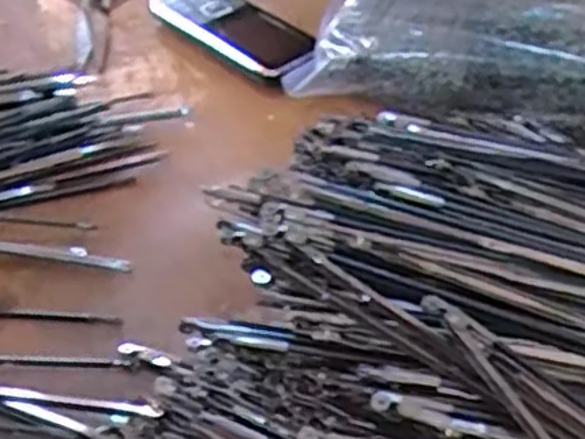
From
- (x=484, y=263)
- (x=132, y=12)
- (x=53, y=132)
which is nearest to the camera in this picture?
(x=484, y=263)

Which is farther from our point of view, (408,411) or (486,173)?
(486,173)

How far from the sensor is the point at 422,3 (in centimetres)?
48.9

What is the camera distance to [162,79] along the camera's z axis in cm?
51.9

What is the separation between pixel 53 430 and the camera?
1.067ft

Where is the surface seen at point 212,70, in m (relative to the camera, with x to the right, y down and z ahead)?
(-0.051, -0.095, 0.529)

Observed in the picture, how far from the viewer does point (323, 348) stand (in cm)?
30.3

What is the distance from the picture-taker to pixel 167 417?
31.7 centimetres

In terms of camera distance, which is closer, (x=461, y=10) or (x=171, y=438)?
(x=171, y=438)

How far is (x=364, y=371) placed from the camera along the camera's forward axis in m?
0.297

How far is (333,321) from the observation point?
1.011 ft

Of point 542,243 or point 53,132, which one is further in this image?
point 53,132

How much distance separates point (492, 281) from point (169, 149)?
0.219 meters

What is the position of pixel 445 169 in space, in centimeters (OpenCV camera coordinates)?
(6.2, -2.0, 33.6)

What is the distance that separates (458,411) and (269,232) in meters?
0.095

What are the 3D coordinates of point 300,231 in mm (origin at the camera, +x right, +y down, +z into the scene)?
(3, 4, 317)

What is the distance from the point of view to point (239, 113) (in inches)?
19.93

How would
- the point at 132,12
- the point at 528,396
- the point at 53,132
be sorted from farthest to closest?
the point at 132,12
the point at 53,132
the point at 528,396

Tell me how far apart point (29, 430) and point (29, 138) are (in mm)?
178

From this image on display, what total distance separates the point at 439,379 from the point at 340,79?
0.240 metres

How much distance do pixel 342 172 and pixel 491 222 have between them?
0.067m

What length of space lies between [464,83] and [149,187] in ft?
0.616

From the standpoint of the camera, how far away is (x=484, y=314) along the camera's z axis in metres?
0.307
